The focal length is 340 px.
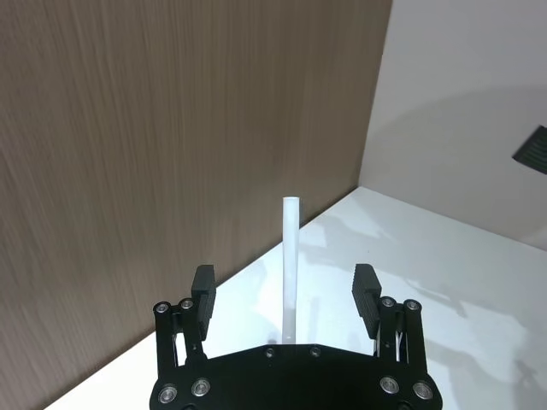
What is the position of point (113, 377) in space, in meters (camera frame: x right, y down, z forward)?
(-0.147, 0.158, 0.308)

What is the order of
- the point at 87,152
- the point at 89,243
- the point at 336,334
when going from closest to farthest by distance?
the point at 87,152 → the point at 89,243 → the point at 336,334

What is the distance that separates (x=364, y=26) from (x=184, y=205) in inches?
14.54

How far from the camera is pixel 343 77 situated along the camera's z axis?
488 mm

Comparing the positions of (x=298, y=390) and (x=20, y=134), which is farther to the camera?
(x=20, y=134)

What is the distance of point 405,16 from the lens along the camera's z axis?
51.6 centimetres

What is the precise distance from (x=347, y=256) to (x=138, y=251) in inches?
11.71

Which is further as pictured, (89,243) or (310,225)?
(310,225)

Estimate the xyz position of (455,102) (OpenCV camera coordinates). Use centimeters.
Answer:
(28.8, -16.3, 52.5)

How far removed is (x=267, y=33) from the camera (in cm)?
34.0

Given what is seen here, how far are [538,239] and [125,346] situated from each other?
2.028ft

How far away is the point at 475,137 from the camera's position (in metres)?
0.53

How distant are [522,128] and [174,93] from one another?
1.620ft

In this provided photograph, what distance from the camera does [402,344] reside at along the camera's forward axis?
0.477ft

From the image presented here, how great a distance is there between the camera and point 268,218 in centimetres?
47.5

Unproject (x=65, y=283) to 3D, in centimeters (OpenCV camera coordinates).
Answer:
(-16.4, 6.1, 26.4)

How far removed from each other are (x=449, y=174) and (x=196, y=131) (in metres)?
0.46

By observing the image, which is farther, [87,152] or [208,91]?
[208,91]

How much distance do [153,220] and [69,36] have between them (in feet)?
0.53

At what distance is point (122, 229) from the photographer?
28.9cm

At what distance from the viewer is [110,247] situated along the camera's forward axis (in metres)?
0.29

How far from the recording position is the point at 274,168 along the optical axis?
1.449 ft

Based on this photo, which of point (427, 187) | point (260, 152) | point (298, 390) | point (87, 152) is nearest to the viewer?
point (298, 390)
